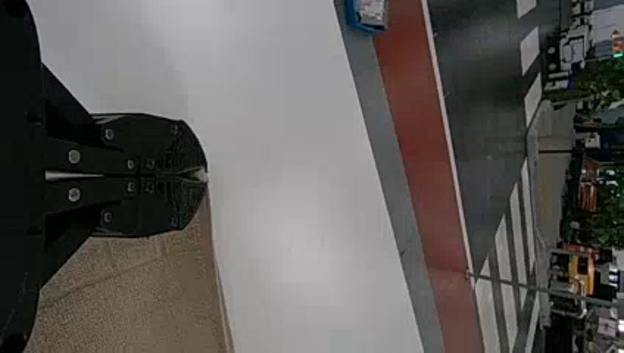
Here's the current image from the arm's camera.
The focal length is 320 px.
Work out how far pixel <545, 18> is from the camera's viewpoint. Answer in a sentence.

I'd estimate 715cm.

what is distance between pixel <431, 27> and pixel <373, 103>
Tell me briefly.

Roughly 119cm in a straight line.

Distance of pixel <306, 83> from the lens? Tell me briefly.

Somewhere near 35cm.

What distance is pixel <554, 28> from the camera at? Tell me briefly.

Estimated at 828cm.

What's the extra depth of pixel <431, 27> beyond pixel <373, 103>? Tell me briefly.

Just about 66cm.

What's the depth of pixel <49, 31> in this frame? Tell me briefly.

Close to 19cm.

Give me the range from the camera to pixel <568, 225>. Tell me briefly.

Roughly 864cm from the viewpoint.

